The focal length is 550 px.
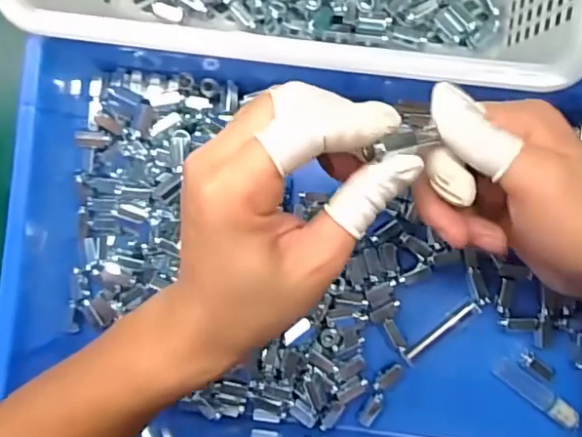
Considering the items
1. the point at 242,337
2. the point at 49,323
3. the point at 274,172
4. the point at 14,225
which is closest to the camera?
the point at 274,172

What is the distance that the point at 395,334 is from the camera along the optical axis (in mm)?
356

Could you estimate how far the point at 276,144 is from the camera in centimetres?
19.5

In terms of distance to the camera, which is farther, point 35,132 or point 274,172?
point 35,132

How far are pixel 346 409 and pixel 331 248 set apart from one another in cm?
18.4

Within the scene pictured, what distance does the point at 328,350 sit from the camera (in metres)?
0.358

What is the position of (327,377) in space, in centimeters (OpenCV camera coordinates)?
(2.4, 10.2, 36.1)

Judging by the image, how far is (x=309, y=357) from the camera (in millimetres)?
357

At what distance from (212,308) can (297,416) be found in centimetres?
17.0

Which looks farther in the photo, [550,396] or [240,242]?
[550,396]

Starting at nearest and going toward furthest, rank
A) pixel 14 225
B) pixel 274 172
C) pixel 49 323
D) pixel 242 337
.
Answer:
pixel 274 172, pixel 242 337, pixel 14 225, pixel 49 323

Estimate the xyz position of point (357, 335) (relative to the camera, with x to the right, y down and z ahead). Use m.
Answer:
(0.044, 0.075, 0.360)

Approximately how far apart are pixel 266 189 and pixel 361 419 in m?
0.221

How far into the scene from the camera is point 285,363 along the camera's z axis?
0.357m

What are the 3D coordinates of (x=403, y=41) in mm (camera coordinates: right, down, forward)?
(74, -115, 350)

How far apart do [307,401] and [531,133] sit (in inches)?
8.74

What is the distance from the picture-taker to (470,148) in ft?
0.731

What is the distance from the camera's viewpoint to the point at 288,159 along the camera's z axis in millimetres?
196

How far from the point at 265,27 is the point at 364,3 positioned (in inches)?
2.59

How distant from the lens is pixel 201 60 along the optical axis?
345 millimetres

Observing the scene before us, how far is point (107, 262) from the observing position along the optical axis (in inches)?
14.72

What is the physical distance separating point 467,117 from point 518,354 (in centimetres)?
19.6

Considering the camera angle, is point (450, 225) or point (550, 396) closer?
point (450, 225)
